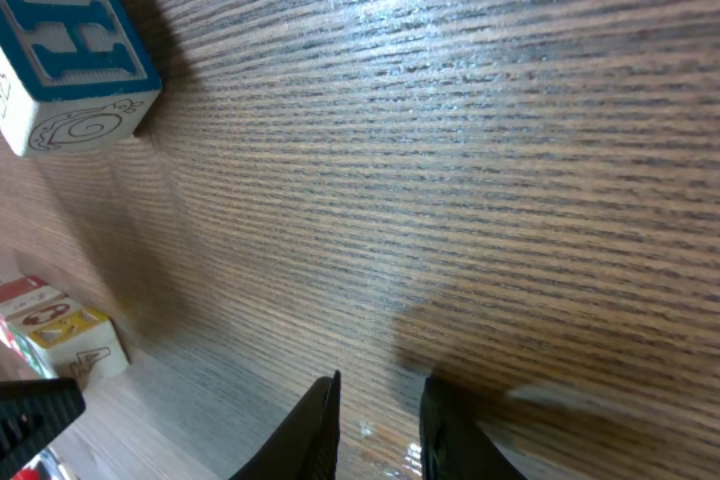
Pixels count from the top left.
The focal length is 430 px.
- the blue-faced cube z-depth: 9cm.
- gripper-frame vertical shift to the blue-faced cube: Up by 6cm.
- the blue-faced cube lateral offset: Left by 7cm.
